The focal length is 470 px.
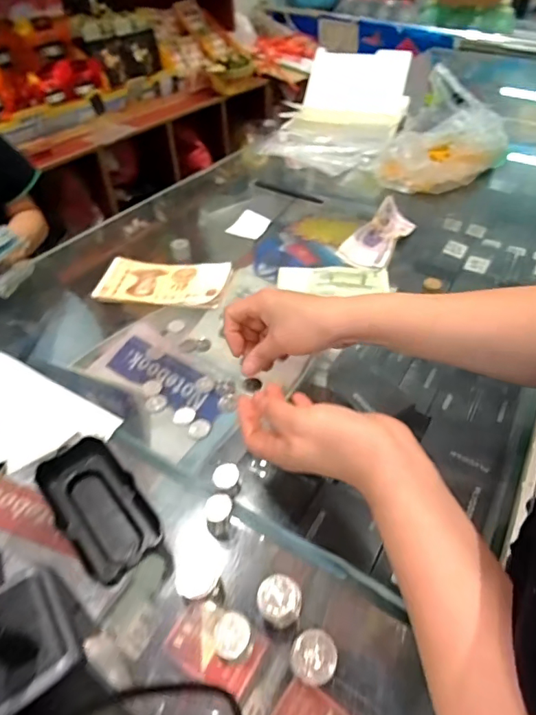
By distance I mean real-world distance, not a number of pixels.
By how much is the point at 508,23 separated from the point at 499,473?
2402mm

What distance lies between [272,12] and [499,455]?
261.2cm

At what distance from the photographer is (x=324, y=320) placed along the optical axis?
15.48 inches

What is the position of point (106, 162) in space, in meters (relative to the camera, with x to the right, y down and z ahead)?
(-0.518, -0.641, 1.531)

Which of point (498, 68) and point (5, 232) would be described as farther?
point (498, 68)

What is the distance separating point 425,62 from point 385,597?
70.32 inches

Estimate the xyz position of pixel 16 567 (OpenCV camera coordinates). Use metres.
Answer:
(-0.247, 0.204, 0.539)

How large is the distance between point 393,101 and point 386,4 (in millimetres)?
1598

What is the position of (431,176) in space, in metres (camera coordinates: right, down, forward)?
(0.254, -0.281, 0.679)

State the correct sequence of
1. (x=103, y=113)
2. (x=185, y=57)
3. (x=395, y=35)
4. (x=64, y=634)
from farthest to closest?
(x=395, y=35)
(x=185, y=57)
(x=103, y=113)
(x=64, y=634)

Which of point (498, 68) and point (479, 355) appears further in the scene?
point (498, 68)

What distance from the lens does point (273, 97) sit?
1.975m

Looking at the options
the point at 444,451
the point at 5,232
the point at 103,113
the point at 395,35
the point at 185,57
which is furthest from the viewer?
the point at 395,35

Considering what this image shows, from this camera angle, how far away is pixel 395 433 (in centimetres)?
31.5

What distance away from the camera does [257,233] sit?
0.649 m

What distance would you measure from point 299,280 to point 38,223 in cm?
70.9

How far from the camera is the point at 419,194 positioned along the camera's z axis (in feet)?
2.385

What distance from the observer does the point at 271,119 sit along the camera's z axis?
197.8 cm

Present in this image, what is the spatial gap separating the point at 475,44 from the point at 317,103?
1.273 m

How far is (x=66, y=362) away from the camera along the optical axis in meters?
0.991

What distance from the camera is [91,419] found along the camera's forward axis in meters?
0.441

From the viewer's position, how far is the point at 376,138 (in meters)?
0.778

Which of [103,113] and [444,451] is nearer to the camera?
[444,451]
